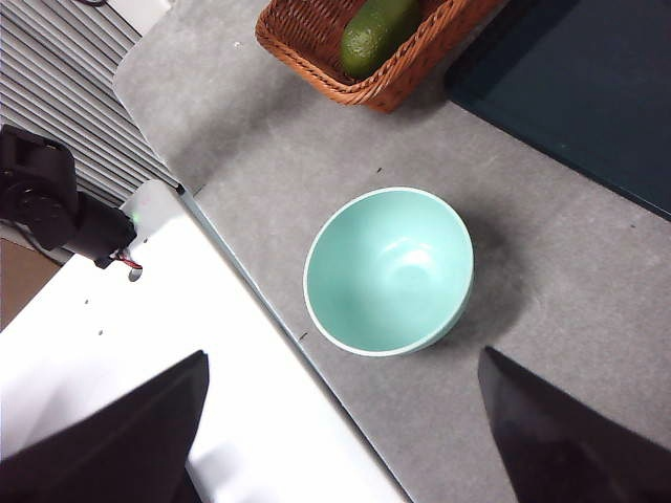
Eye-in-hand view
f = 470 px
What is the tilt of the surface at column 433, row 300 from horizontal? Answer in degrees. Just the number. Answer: 8
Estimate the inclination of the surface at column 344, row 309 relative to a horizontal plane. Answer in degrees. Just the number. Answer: 64
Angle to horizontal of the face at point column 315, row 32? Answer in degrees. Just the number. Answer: 57
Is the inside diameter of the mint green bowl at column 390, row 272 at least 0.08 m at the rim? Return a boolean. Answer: True
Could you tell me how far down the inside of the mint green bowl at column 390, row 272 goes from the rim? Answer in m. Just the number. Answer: 0.05
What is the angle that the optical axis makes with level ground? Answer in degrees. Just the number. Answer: 54
